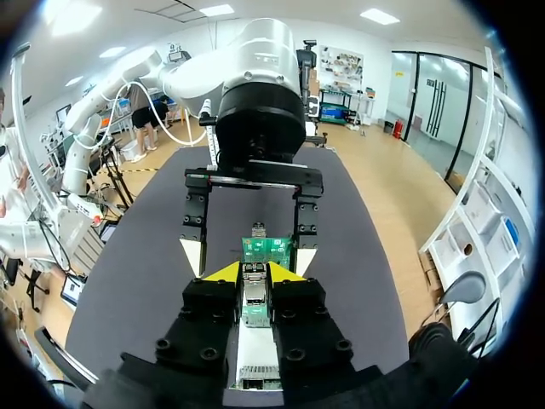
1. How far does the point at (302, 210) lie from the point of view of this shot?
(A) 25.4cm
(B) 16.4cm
(B) 16.4cm
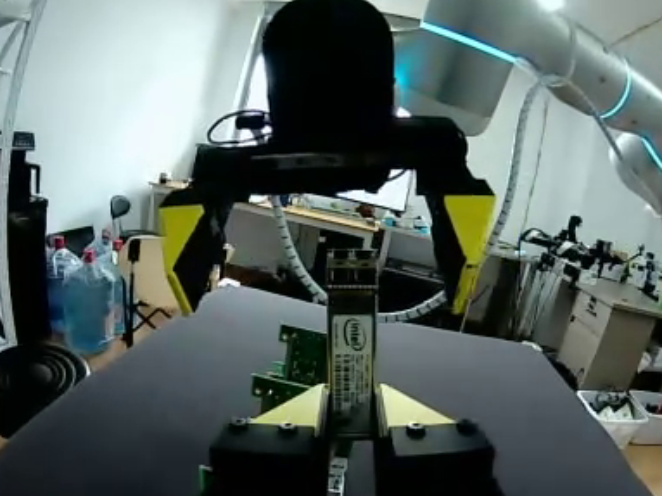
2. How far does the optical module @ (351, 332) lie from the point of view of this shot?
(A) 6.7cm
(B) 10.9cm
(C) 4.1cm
(B) 10.9cm
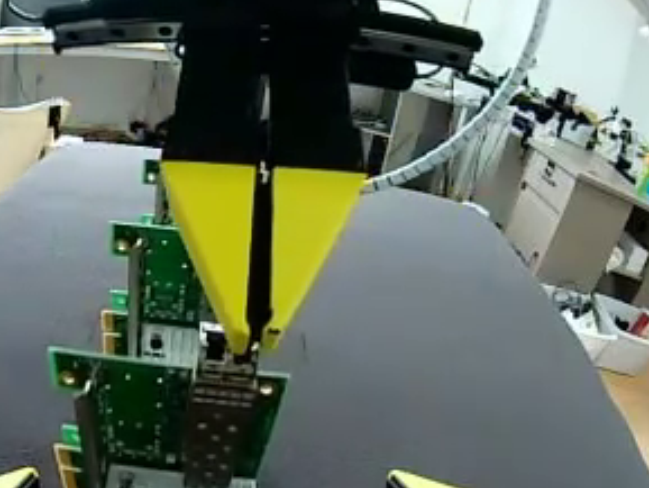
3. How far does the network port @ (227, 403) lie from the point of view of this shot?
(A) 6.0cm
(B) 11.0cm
(B) 11.0cm
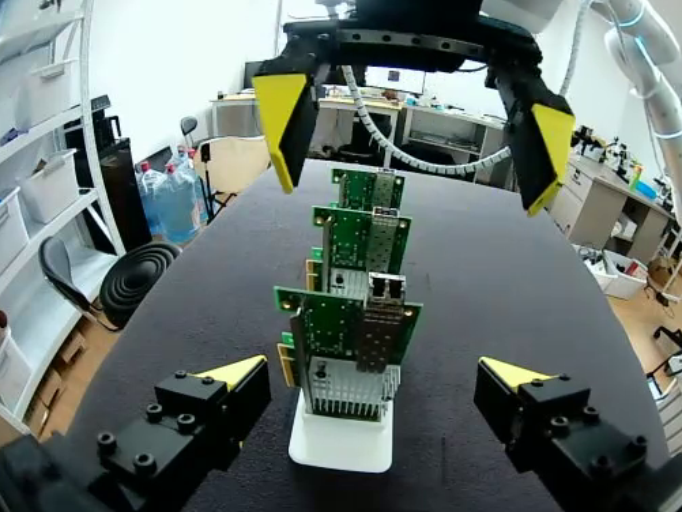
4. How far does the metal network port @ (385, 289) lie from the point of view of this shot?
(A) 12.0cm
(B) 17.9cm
(A) 12.0cm
